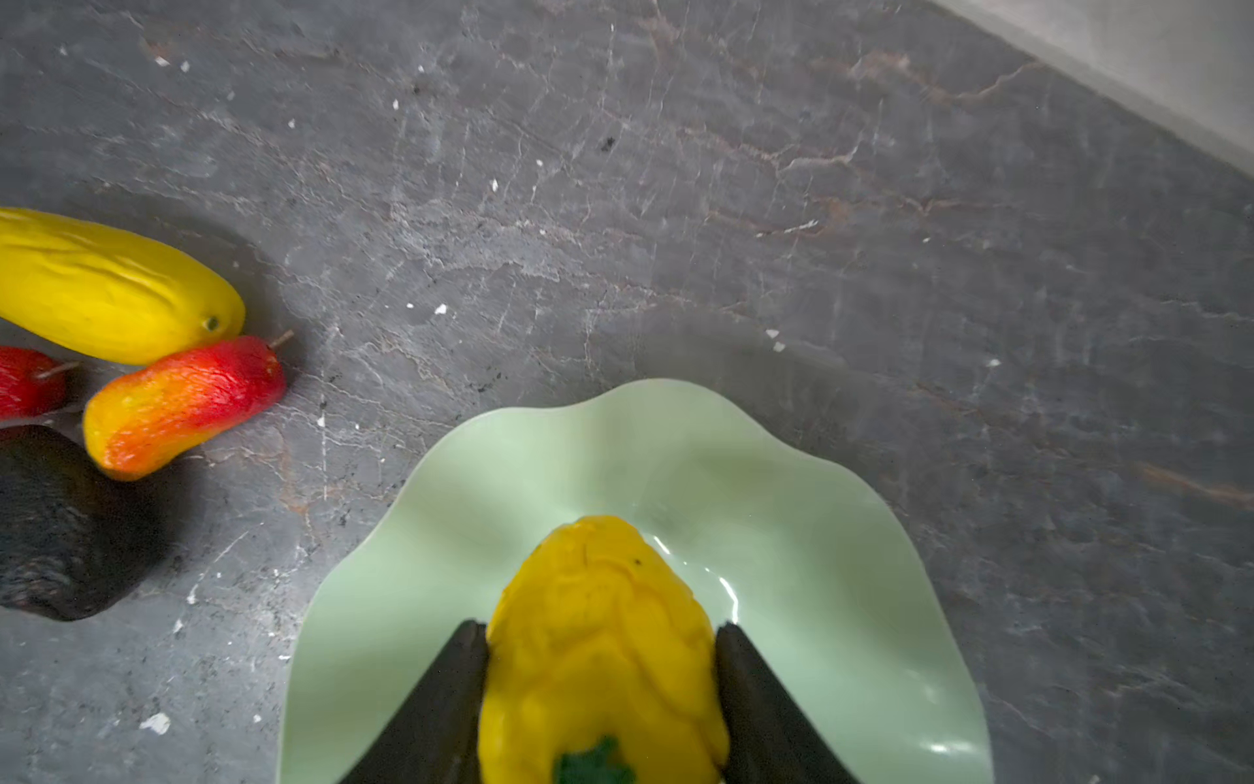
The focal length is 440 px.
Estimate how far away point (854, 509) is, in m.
0.151
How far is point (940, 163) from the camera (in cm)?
23.6
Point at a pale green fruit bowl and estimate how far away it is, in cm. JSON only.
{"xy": [794, 556], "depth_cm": 16.6}
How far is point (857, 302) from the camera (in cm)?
22.5
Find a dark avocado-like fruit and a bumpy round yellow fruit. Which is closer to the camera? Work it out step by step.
Dark avocado-like fruit: at (93, 532), depth: about 17.8 cm
Bumpy round yellow fruit: at (598, 630), depth: about 7.8 cm
Comparison: 7.8 < 17.8
Closer: bumpy round yellow fruit
